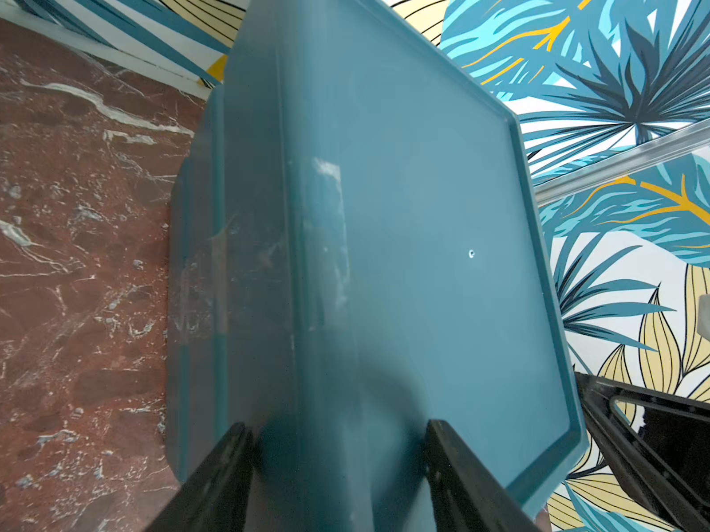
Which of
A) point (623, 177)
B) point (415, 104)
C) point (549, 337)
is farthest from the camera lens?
point (623, 177)

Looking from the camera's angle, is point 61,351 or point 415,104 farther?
point 61,351

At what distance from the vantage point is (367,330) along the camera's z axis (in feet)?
0.310

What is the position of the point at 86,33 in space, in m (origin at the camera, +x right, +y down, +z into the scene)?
(-0.245, -0.198, 0.256)

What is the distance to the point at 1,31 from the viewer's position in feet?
0.682

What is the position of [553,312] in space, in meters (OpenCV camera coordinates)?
(0.121, 0.027, 0.191)

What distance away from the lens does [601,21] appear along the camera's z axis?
1.090 feet

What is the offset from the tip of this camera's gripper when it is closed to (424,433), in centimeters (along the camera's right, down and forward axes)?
(2.8, 0.2, 0.5)

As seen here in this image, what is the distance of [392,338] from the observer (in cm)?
10.1

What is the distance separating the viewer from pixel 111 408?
0.210 m

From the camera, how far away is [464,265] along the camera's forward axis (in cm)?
14.1

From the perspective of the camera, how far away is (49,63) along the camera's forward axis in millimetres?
223

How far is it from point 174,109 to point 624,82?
56.9 centimetres

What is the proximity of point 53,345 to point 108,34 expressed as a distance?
260 mm

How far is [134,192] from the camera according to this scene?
0.246 metres

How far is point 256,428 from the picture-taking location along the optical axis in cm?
8.6

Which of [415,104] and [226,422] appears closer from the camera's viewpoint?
[226,422]

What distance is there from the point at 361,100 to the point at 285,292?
0.254 feet

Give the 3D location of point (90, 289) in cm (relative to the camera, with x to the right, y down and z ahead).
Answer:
(-20.1, 1.7, 21.4)

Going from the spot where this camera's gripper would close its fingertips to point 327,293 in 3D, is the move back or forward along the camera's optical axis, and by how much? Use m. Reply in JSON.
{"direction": "back", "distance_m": 0.021}

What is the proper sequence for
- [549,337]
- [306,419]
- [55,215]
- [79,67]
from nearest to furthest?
[306,419] → [549,337] → [55,215] → [79,67]

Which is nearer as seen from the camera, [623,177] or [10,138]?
[10,138]

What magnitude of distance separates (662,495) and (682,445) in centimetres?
3.2

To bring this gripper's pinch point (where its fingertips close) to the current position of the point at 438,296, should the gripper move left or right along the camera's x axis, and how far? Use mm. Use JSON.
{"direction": "right", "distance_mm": 39}

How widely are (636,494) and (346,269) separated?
23.4 cm

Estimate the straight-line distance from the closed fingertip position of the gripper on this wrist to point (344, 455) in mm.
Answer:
30

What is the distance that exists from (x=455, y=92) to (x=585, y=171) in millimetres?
638
